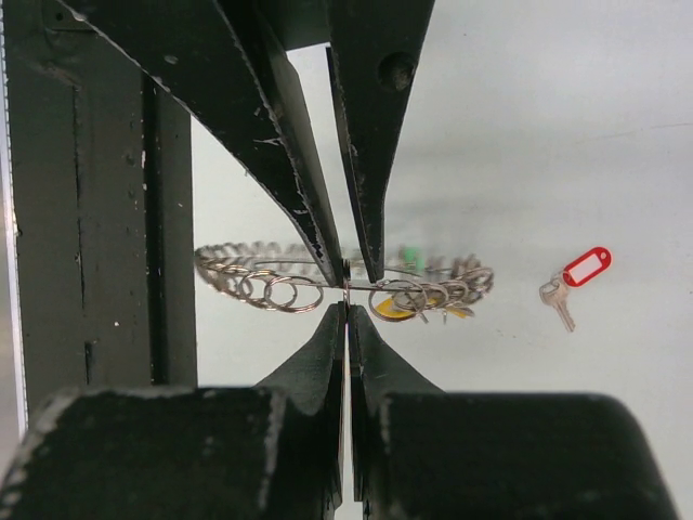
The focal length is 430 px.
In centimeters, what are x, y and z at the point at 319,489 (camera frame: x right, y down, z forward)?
(-0.5, 3.4, 6.4)

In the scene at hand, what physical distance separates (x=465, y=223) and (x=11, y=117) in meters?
0.418

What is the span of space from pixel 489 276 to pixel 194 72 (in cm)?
35.3

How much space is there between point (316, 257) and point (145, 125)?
0.320 metres

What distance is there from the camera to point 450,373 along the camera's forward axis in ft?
1.314

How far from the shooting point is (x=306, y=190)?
0.376 ft

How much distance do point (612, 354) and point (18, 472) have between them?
465 mm

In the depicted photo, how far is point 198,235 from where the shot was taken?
0.389 m

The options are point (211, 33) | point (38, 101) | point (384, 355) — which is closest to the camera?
point (211, 33)

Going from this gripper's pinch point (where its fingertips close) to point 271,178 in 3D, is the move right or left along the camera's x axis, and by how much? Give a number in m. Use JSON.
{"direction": "left", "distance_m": 0.020}

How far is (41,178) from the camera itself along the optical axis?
1.242ft

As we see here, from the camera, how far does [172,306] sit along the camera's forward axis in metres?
0.400

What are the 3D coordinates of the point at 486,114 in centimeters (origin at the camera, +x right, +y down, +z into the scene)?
(12.1, -13.3, 37.8)

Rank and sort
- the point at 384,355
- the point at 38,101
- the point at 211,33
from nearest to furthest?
the point at 211,33 → the point at 384,355 → the point at 38,101

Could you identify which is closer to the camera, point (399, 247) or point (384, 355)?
point (384, 355)

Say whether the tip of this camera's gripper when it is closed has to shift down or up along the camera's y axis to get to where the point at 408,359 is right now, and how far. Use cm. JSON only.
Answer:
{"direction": "down", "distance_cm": 7.4}

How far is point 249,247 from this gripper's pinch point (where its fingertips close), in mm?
258

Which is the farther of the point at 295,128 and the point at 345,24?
the point at 295,128

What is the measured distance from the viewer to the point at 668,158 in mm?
382

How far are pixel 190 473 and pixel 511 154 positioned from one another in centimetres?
40.1

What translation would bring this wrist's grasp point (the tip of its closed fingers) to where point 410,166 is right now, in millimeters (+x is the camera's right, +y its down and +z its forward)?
(55, -104, 232)

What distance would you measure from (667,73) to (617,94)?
4.7 centimetres

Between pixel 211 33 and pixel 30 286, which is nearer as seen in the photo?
pixel 211 33

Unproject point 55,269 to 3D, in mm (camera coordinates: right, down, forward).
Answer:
(-273, 6, 387)

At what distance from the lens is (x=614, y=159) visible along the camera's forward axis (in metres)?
0.382

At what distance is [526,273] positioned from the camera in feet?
1.287

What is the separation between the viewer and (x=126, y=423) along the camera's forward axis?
3.3 centimetres
